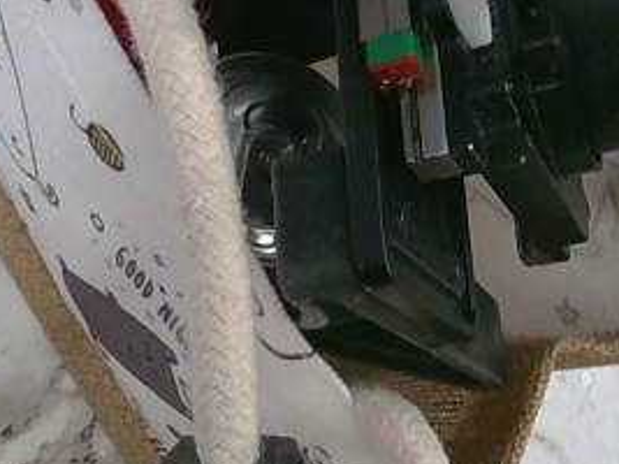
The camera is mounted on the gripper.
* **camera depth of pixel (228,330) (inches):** 5
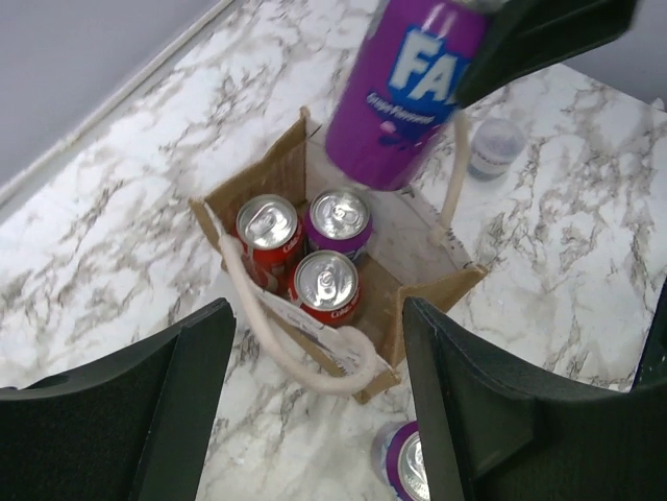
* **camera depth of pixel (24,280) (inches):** 18
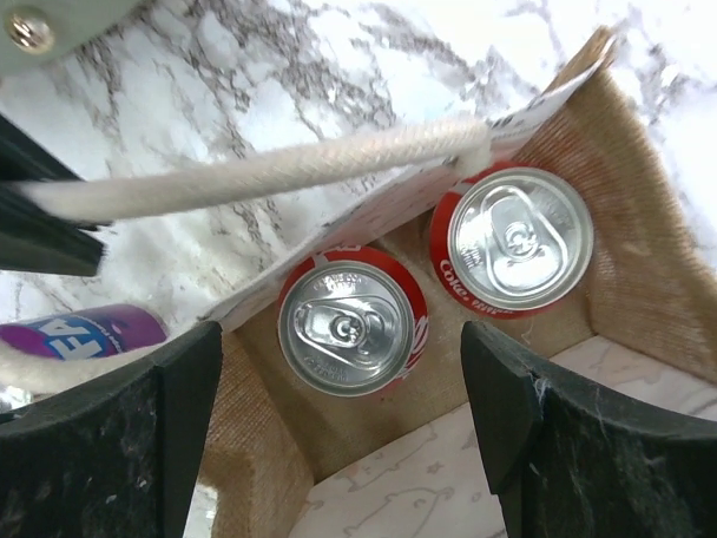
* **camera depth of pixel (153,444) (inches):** 4
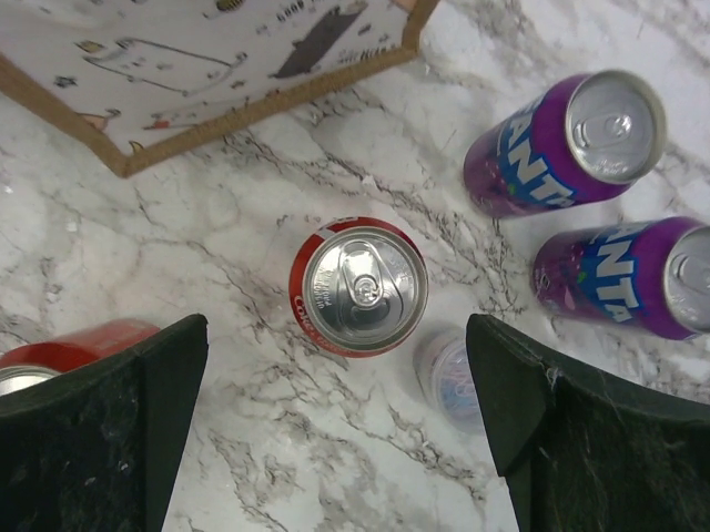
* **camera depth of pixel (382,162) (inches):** 12
